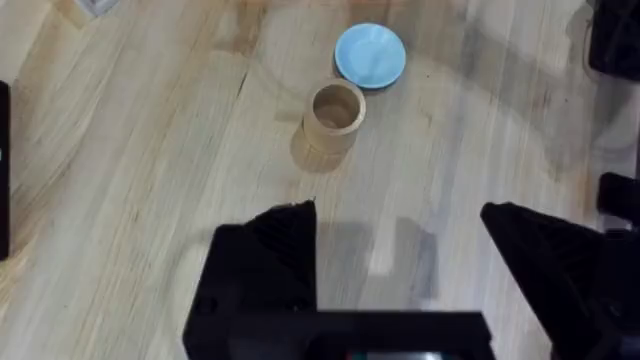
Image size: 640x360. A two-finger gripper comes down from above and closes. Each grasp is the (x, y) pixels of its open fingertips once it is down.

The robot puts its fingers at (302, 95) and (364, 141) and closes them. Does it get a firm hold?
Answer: Yes

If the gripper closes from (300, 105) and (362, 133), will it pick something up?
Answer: Yes

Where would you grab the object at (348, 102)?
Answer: [[295, 108], [369, 128]]

